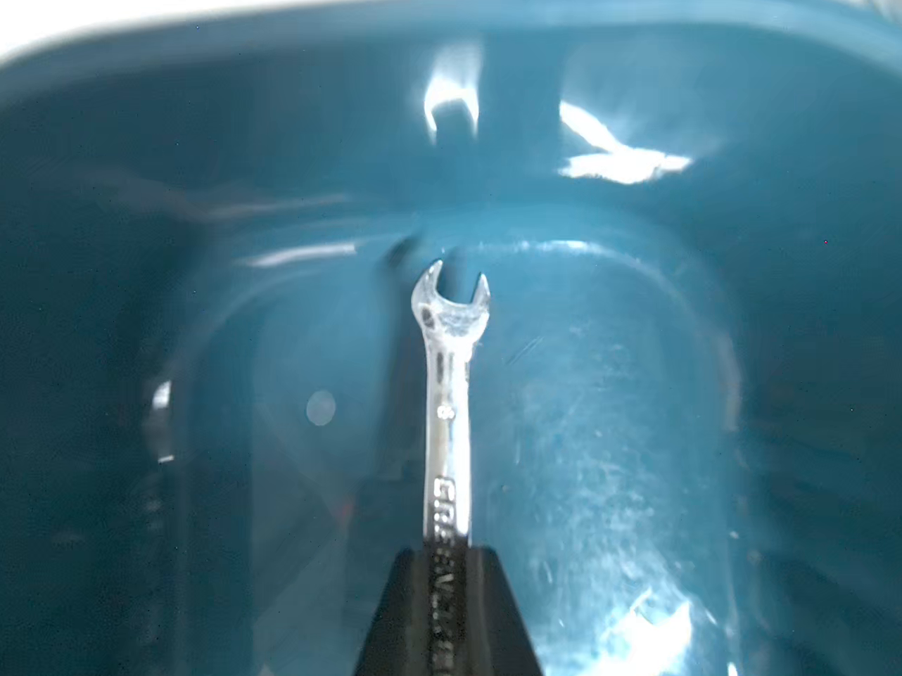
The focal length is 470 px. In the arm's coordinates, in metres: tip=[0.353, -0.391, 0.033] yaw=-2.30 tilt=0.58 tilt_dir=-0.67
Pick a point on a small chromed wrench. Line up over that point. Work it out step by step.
Small chromed wrench: pixel (453, 323)
Where the gripper would land: (450, 568)
Offset right in the image: about 0.000 m
Offset up in the image: about 0.046 m
Image right, in the arm's axes = (cos(yaw), sin(yaw)) = (cos(-2.30), sin(-2.30)) = (-0.666, -0.746)
Image up, in the arm's axes = (-sin(yaw), cos(yaw)) = (0.746, -0.666)
Move = offset right * image right + offset up * image up = 0.000 * (-0.666, -0.746) + 0.046 * (0.746, -0.666) = (0.034, -0.031) m
New position = tip + move = (0.353, -0.391) + (0.034, -0.031) = (0.387, -0.422) m
Distance to move = sqrt(0.034^2 + (-0.031)^2) = 0.046 m
Lined up already (within 0.02 m)? 0.046 >= 0.02, so no
